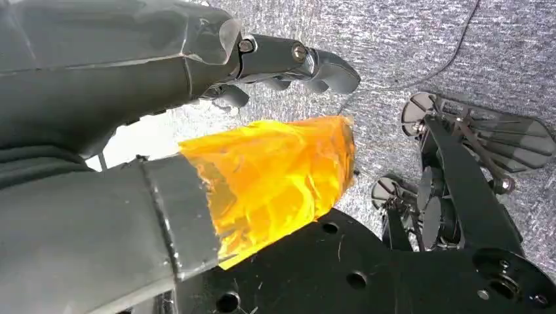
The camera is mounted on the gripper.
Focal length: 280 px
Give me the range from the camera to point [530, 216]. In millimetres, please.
I'd estimate 520 millimetres.

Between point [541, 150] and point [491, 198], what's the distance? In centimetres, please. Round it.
About 28 centimetres apart.

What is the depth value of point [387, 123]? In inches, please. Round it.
It's about 26 inches away.

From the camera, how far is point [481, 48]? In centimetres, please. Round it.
Close to 49 centimetres.

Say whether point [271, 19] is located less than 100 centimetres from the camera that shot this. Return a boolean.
true

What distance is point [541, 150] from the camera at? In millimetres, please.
467 millimetres or so.

